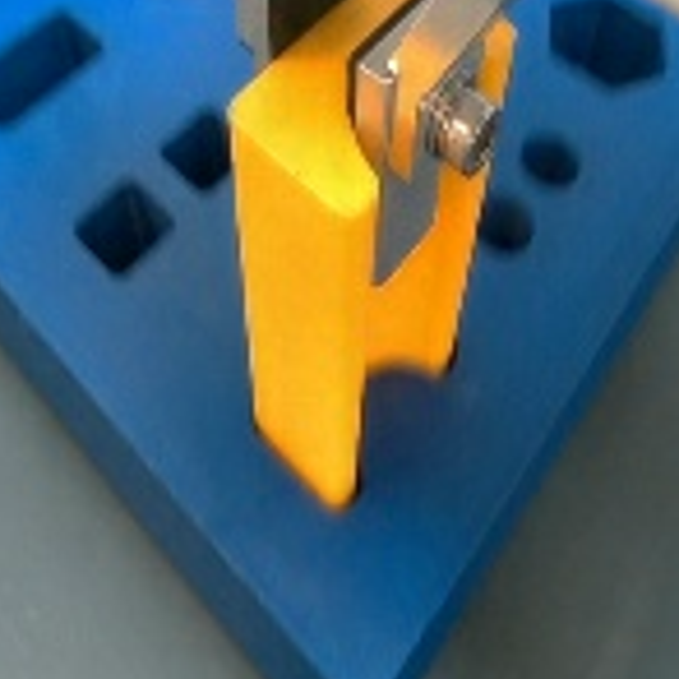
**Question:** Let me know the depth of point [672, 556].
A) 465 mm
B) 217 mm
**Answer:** B

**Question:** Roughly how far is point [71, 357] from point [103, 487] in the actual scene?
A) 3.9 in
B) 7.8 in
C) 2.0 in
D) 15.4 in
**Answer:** C

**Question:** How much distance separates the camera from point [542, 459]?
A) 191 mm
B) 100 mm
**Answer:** A

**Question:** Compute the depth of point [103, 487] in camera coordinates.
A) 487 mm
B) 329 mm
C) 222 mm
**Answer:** C

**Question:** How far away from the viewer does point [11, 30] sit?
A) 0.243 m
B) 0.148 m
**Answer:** A

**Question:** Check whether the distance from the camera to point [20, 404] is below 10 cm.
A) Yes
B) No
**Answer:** B

